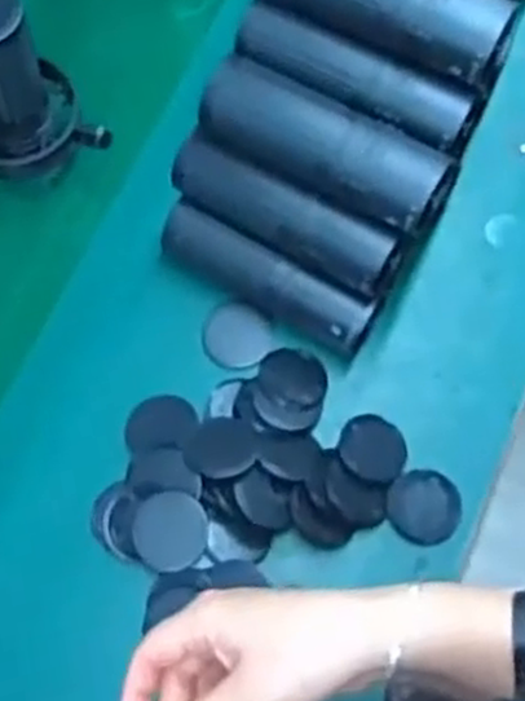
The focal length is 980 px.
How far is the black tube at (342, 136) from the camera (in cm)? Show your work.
Edges: (204, 88), (438, 203)
Real size ≈ 16.2 cm
Apparent size = √((438 - 204)² + (203 - 88)²) = 261 px
Depth = focal length · real size / apparent size = 980 · 16.2 / 261 = 60.8 cm
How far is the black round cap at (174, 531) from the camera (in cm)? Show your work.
Edges: (169, 490), (169, 572)
Real size ≈ 5.4 cm
Apparent size = 572 - 490 = 82 px
Depth = focal length · real size / apparent size = 980 · 5.4 / 82 = 64.5 cm
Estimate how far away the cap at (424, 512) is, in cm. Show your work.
Edges: (423, 469), (423, 546)
Real size ≈ 5.2 cm
Apparent size = 546 - 469 = 77 px
Depth = focal length · real size / apparent size = 980 · 5.2 / 77 = 66.2 cm
